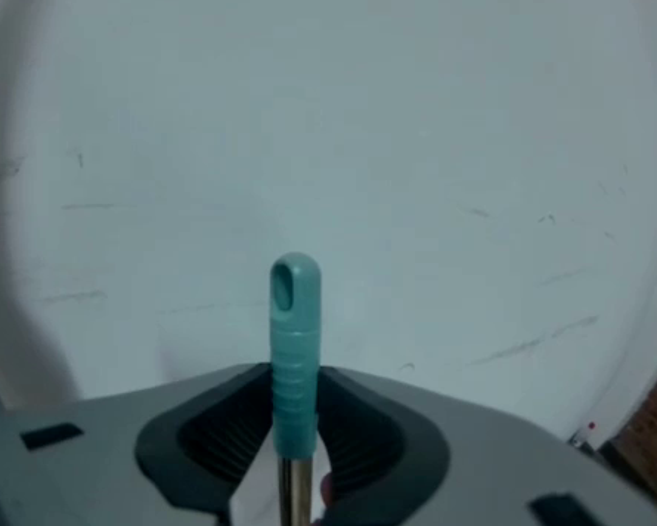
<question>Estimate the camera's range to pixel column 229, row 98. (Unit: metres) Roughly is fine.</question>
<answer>0.09 m</answer>
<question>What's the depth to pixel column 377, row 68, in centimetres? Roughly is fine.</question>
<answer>9 cm</answer>
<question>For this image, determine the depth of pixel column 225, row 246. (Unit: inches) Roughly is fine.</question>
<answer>4 in</answer>
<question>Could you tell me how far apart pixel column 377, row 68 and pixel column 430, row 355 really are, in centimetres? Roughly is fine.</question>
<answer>19 cm</answer>
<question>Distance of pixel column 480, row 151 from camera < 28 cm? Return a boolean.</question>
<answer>true</answer>
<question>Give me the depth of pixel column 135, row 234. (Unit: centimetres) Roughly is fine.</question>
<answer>10 cm</answer>
